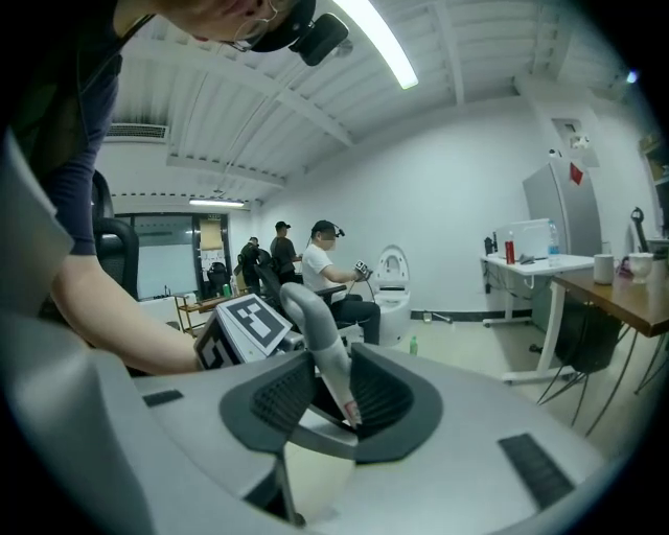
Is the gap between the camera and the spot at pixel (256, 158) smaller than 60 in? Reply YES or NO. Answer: NO
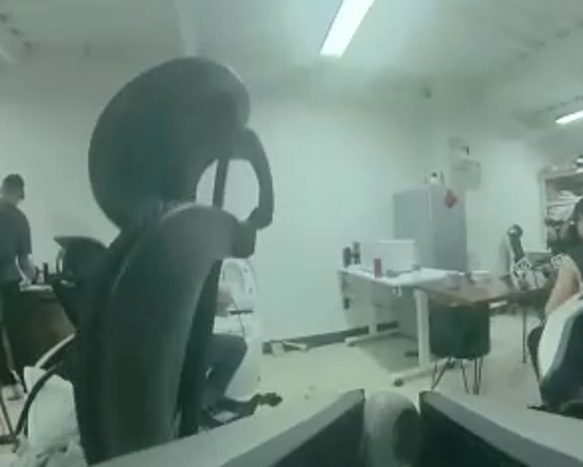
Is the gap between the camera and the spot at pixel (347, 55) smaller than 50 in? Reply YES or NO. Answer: NO
